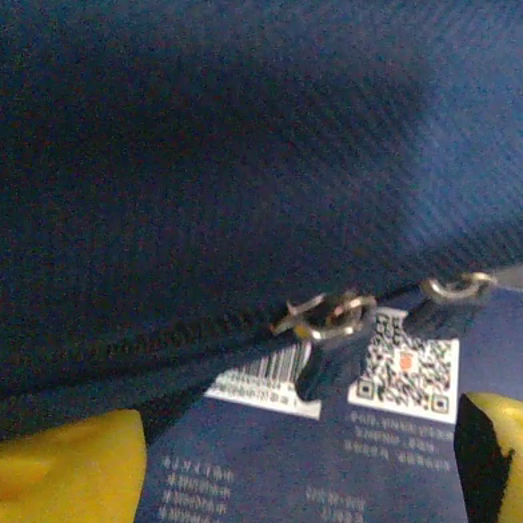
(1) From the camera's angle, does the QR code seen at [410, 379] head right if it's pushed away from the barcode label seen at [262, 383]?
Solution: yes
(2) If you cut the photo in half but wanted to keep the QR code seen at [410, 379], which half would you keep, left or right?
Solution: right
